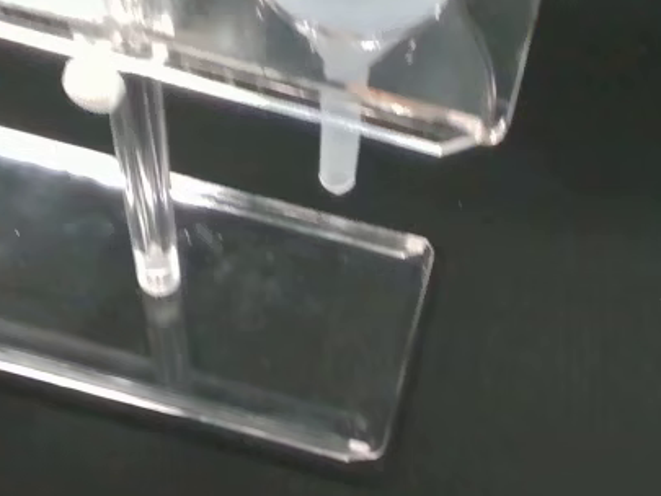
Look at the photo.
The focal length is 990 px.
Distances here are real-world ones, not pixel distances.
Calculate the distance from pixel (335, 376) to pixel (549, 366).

8.2 centimeters.

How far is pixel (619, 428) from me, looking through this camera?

36.6 centimeters.

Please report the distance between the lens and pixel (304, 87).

21.7 centimeters.

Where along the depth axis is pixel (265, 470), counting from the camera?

34.6 centimeters.

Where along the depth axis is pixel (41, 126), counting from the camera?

41.7 centimeters.

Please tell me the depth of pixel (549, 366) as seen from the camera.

37.7 centimeters.

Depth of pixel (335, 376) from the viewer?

36.7 centimeters.

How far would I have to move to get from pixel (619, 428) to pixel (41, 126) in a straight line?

25.9 centimeters.

